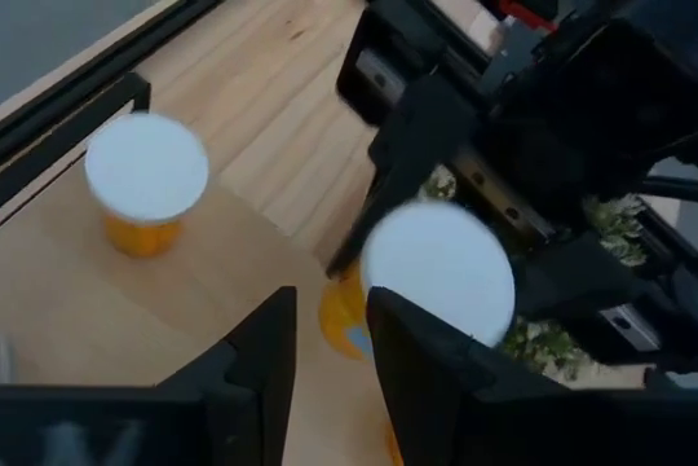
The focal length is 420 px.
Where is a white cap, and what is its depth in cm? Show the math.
Position in the image: (146, 159)
Opposite edges: (85, 168), (208, 168)
Span in the image = 208 - 85 = 123 px
Real span: about 4.5 cm
Distance = focal length * real span / span in the image = 420 * 4.5 / 123 = 15.4 cm
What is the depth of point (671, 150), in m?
0.14
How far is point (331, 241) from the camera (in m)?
0.43
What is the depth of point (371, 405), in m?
0.24
